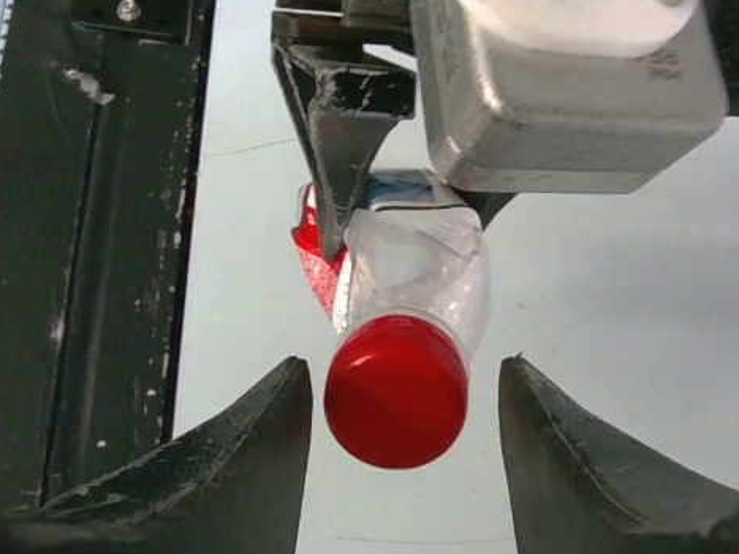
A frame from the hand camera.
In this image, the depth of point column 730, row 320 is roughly 485 millimeters.
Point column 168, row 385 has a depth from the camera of 411 millimeters.
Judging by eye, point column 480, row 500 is 426 millimeters from the camera.
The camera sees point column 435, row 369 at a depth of 144 millimeters.
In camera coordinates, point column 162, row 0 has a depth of 458 millimeters.
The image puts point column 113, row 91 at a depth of 443 millimeters.
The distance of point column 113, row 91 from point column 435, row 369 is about 374 millimeters.
